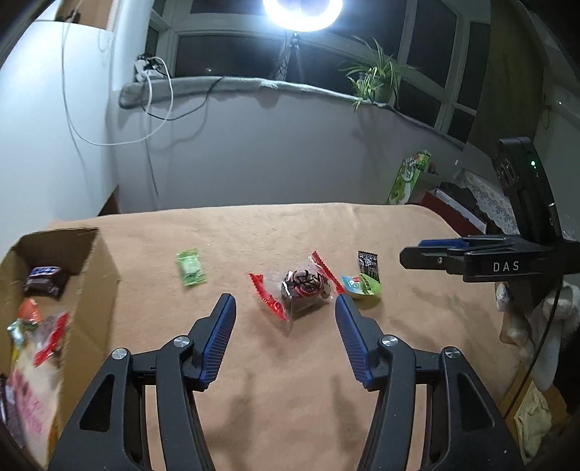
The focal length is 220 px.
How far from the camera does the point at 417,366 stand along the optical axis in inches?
2.46

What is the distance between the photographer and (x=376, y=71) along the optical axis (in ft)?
1.779

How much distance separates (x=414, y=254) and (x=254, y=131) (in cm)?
60.9

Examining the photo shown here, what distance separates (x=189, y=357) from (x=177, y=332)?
0.119 metres

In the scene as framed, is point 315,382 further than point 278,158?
No

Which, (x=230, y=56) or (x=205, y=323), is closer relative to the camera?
(x=205, y=323)

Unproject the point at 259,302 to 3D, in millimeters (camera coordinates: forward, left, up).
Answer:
(210, 25, -60)

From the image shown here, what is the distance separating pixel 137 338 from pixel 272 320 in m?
0.126

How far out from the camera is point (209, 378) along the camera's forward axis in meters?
0.067

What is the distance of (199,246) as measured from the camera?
253 mm

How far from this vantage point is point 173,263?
22.6 cm

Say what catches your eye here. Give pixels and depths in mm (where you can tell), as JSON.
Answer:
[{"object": "lime-green jelly cup", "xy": [362, 286], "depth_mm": 220}, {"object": "green carton", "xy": [407, 178], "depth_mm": 833}, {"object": "black packet", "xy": [368, 264], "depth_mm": 262}, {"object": "open cardboard box", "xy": [90, 275]}, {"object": "dark round snack", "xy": [302, 287], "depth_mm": 199}, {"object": "small green packet", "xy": [190, 267], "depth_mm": 221}]

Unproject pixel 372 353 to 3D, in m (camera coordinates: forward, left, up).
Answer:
(0.071, -0.032, -0.042)

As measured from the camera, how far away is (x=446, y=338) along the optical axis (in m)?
0.194

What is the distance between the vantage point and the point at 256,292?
0.716ft

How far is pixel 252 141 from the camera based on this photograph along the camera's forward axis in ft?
2.104

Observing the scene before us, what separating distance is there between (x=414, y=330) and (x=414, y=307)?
0.035 meters

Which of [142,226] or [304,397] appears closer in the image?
[304,397]
